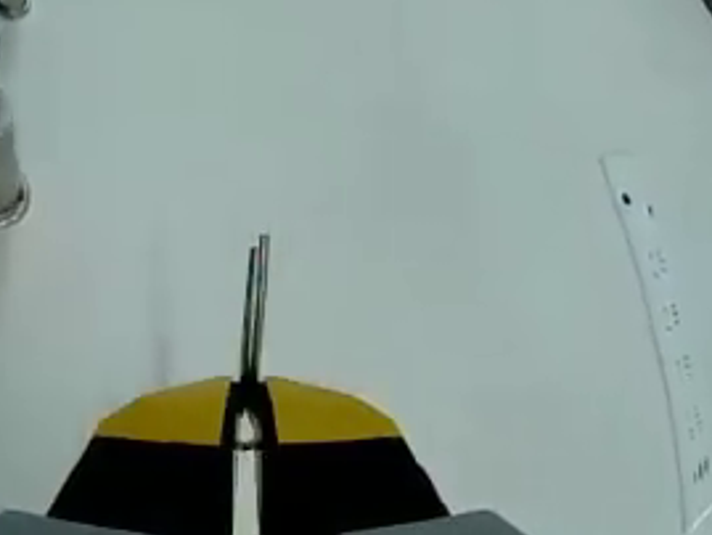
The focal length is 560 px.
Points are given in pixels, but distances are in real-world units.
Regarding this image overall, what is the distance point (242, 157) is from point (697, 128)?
1.700 feet

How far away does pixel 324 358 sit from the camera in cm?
23.0

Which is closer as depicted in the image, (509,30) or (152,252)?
(152,252)

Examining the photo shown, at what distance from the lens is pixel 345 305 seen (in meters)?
0.243

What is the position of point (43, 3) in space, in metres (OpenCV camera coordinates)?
(-0.142, -0.118, 0.207)

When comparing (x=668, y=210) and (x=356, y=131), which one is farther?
(x=668, y=210)

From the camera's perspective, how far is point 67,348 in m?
0.180

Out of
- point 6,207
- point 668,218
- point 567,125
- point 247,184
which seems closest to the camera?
point 6,207

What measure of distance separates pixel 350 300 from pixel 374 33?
0.525ft

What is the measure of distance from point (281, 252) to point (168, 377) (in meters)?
0.071

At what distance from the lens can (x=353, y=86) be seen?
283mm

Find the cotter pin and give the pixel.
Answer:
[255,295]

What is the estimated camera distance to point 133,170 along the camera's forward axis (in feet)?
0.691

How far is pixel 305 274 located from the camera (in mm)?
237

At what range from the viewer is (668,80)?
1.697ft

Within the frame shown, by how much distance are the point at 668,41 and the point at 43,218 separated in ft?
2.206

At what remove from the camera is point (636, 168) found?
41.1 centimetres

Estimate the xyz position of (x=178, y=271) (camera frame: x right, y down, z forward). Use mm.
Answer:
(-68, 3, 210)
